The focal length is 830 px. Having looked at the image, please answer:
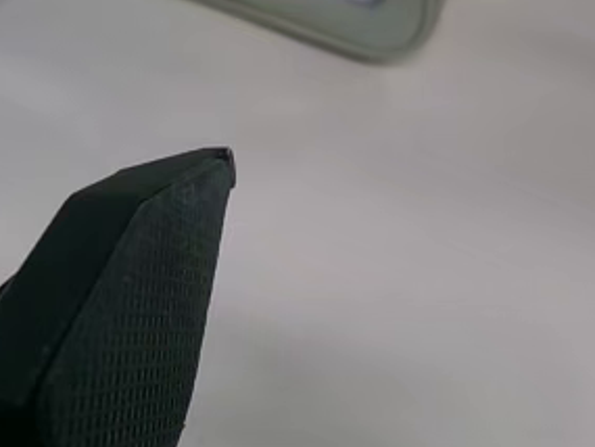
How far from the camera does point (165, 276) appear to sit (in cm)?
8.4

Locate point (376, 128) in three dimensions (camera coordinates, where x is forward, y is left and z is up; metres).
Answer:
(0.339, -0.033, 0.039)

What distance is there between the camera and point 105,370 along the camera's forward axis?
7.3cm

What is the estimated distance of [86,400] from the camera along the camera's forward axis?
7.0 centimetres

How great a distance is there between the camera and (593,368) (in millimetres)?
265

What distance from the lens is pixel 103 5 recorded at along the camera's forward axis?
408 millimetres

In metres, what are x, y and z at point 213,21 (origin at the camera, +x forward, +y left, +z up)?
(0.390, 0.039, 0.095)

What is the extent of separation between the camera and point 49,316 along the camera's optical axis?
0.069 meters

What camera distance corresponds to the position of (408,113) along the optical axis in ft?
1.120

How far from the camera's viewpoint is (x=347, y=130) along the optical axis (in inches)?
13.40

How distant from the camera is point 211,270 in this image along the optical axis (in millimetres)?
101

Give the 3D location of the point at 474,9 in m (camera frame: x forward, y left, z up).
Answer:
(0.372, -0.083, 0.100)
